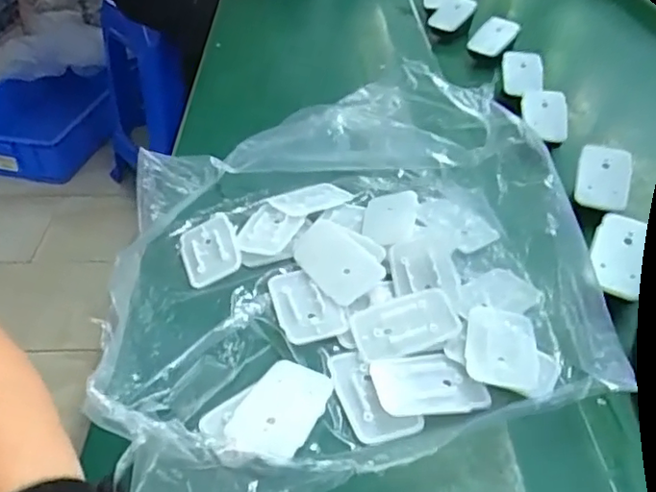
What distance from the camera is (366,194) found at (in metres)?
0.516

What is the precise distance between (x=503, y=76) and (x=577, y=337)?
38.8 centimetres

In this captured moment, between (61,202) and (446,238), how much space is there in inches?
57.58

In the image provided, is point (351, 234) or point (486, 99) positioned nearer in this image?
point (486, 99)

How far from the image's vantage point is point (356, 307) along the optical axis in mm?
420

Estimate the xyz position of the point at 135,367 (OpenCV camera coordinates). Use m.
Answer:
(-0.115, 0.073, 0.365)

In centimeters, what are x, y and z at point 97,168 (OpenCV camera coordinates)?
(-63.6, -21.4, 168.9)

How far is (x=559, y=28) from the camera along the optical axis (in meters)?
1.145

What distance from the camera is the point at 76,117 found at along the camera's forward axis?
5.726ft

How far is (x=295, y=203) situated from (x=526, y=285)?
193 millimetres

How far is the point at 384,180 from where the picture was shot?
54.4 cm

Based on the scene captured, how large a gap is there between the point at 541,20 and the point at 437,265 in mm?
903

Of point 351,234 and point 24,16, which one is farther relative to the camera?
point 24,16

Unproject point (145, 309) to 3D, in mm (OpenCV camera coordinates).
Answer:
(-128, 45, 430)

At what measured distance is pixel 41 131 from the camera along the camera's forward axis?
1.652 metres

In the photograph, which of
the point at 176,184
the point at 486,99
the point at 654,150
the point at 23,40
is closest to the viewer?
the point at 486,99

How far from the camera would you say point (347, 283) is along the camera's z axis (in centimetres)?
43.2

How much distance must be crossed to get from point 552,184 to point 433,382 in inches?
5.50

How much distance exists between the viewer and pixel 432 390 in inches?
14.55

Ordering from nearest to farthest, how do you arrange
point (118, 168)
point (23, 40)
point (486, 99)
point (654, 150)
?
point (486, 99), point (654, 150), point (118, 168), point (23, 40)

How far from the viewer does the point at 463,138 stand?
1.348 feet

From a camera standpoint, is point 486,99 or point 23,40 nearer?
point 486,99

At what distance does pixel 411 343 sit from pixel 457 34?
53.7cm
